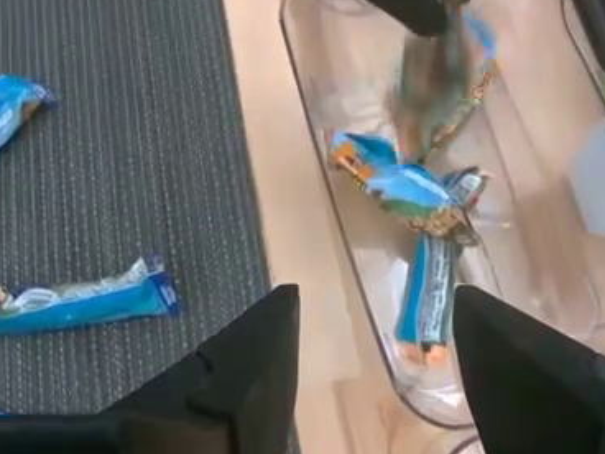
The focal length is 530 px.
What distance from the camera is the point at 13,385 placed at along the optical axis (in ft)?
1.157

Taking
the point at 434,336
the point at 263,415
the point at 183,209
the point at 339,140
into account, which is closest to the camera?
the point at 263,415

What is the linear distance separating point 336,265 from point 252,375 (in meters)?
0.297

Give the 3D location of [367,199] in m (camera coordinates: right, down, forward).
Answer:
(0.046, -0.019, 0.375)

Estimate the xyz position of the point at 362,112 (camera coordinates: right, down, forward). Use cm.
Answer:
(4.5, -8.5, 39.3)

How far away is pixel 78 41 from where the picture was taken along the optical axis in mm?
421

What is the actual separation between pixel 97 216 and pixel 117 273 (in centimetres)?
4.5

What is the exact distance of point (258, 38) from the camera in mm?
414

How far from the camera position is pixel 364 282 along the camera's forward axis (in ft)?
1.181

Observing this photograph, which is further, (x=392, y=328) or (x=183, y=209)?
(x=183, y=209)

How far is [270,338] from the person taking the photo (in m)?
0.080

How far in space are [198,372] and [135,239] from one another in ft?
1.058

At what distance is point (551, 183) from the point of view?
1.221 ft

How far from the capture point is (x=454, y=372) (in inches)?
13.44

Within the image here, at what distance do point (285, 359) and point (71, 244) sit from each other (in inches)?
12.97

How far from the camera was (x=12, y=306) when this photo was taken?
34.7cm

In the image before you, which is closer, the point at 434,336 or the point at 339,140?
the point at 434,336

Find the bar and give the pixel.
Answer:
[438, 71]
